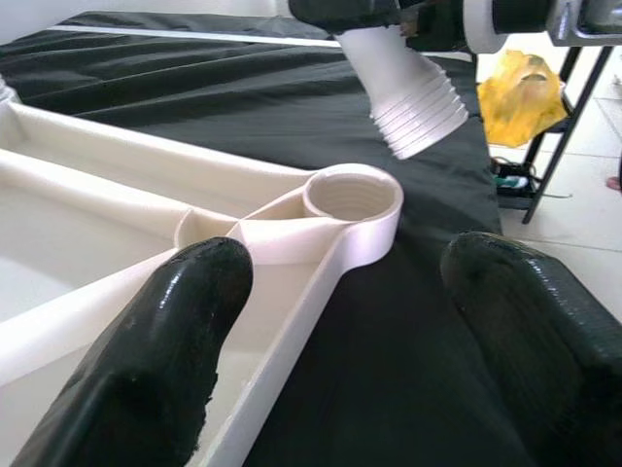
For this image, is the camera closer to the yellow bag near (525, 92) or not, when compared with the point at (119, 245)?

no

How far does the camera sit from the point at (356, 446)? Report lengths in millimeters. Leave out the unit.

150

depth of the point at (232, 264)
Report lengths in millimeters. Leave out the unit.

87

